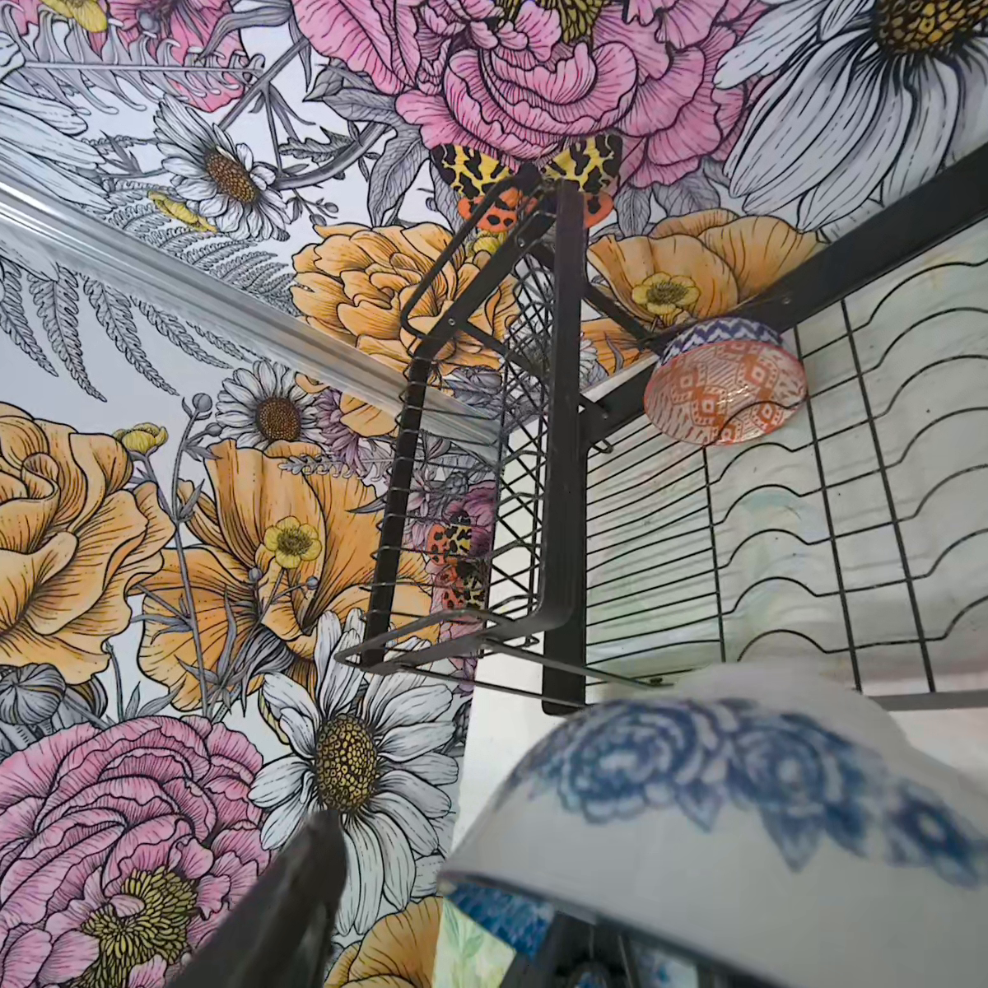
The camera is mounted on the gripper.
Q1. What's the z-distance of the dish rack near (981, 540) from the camera? (Unit: cm) Round it.
A1. Looks like 31 cm.

Q2. What's the z-distance of the blue-white floral bowl near (734, 811) from the camera? (Unit: cm) Round it.
A2. Looks like 8 cm.

Q3. In which direction and by how much should the end effector translate sideways to align with the dish rack near (981, 540)? (Unit: cm) Round it.
A3. 26 cm to the right or so.

Q4. Sideways, where's the blue-white floral bowl near (734, 811) compared to the fingertips? (Unit: cm) Round it.
A4. Probably 3 cm to the right.

